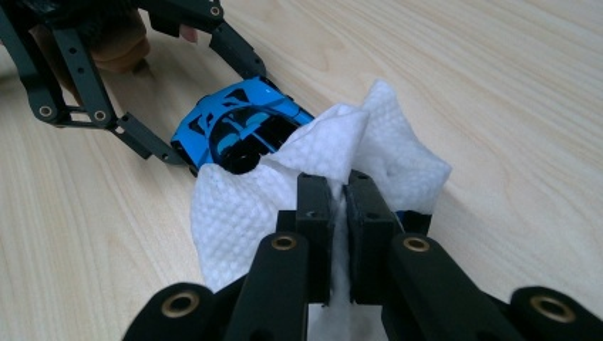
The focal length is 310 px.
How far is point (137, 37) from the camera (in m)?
0.203
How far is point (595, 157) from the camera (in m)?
0.147
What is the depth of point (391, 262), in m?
0.067
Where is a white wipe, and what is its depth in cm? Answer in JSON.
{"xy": [242, 220], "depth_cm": 10.1}
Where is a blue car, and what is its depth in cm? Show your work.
Location: (242, 121)
Edges: (190, 167), (278, 90)
Size in pixels = sqrt((278 - 190)^2 + (167 - 90)^2) = 117 px
Real size: about 6.3 cm
Depth = focal length * real size / size in pixels = 310 * 6.3 / 117 = 16.7 cm
